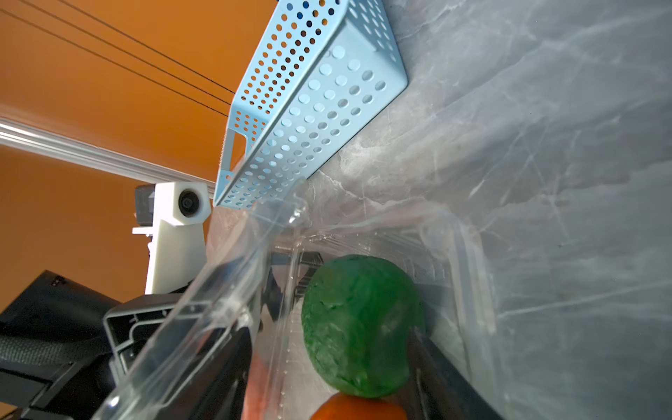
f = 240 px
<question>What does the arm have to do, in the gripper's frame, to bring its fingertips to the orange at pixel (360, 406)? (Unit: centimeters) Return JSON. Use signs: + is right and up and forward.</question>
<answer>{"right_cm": 1.4, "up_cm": -3.7, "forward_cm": -0.4}</answer>
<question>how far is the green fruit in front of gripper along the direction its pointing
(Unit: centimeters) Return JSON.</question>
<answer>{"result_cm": 2.2}</answer>
